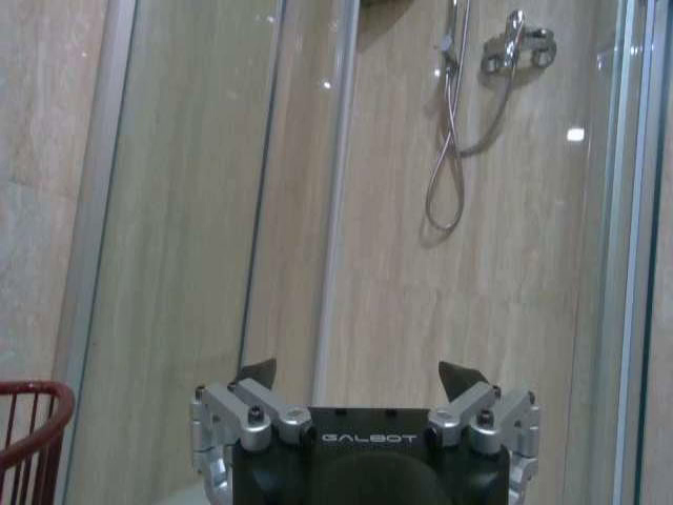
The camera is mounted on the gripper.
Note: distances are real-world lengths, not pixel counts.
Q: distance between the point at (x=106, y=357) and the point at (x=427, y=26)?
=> Approx. 117 centimetres
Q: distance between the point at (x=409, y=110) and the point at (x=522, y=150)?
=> Approx. 37 centimetres
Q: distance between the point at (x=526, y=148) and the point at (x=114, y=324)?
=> Approx. 108 centimetres
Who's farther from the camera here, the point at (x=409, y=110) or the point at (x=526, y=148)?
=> The point at (x=409, y=110)
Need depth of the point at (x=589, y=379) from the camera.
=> Approx. 87 centimetres
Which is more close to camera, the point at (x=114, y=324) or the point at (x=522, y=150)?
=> The point at (x=114, y=324)
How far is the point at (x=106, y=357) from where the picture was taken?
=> Approx. 55 centimetres
